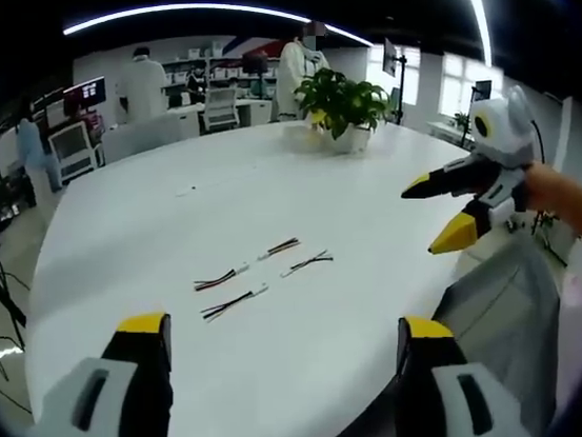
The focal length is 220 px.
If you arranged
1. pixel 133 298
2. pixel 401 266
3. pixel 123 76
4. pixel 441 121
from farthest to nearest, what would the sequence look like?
1. pixel 441 121
2. pixel 123 76
3. pixel 401 266
4. pixel 133 298

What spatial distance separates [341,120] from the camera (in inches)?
28.30

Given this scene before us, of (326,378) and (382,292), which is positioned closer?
(326,378)

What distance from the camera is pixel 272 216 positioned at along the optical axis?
18.34 inches

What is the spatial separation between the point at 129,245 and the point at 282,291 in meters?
0.322

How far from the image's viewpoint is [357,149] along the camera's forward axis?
0.803 metres

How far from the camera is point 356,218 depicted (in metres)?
0.469

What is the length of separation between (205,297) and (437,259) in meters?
0.415

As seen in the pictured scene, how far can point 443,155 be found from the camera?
102.3 centimetres

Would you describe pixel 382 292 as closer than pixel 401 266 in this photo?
Yes

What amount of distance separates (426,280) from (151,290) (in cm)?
45.3

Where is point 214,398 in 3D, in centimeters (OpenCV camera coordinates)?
(-8.3, 19.8, 17.3)

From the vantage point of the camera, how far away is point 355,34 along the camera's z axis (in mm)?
4053

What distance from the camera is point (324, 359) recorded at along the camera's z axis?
224 millimetres

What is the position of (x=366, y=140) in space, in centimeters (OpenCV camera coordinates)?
(29.0, -29.5, 77.8)

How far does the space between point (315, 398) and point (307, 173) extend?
58.1 centimetres

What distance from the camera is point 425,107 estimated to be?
425.1 cm

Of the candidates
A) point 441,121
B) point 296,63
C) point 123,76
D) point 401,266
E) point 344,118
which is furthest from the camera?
point 441,121

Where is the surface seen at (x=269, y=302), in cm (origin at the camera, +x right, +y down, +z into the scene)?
(-2.9, 11.7, 29.3)

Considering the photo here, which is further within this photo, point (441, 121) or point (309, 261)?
point (441, 121)

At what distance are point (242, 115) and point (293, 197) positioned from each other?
3.204 m

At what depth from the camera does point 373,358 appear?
220 mm

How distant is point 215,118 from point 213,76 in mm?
2210
